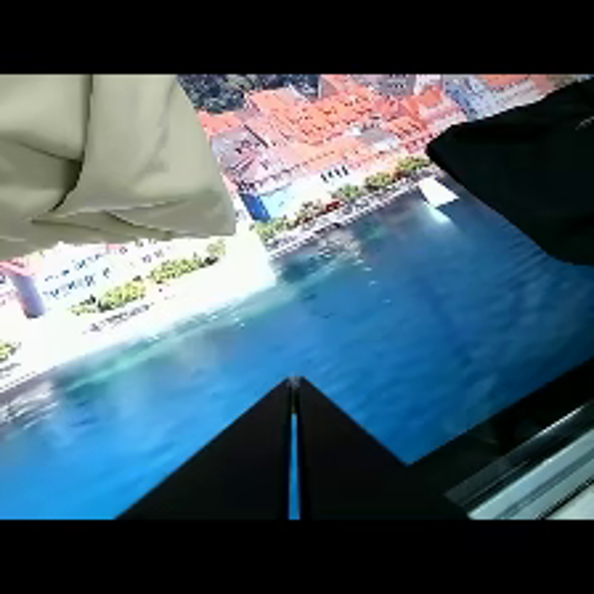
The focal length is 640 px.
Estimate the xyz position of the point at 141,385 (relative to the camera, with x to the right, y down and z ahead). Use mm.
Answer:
(-105, 61, 494)

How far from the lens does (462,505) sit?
21.39 inches

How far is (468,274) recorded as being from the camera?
2.060 feet

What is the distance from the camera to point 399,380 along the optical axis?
1.837 ft

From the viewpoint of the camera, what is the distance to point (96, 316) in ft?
1.655

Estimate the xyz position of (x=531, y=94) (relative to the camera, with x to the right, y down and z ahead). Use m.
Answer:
(0.307, -0.257, 0.768)

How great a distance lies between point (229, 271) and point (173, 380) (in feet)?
0.361

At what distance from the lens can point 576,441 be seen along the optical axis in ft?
1.960

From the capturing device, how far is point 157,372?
1.645 ft

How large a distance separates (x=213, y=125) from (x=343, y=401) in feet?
0.945

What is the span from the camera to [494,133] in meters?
0.668

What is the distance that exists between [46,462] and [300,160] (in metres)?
0.360

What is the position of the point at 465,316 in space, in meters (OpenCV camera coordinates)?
(0.179, 0.009, 0.607)

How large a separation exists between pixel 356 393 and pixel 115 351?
203 millimetres

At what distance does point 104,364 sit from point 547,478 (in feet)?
1.323

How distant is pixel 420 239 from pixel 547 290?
0.479 ft

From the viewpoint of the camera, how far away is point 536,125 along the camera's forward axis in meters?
0.668

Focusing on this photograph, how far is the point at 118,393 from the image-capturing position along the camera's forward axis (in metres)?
0.486

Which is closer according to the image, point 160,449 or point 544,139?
point 160,449
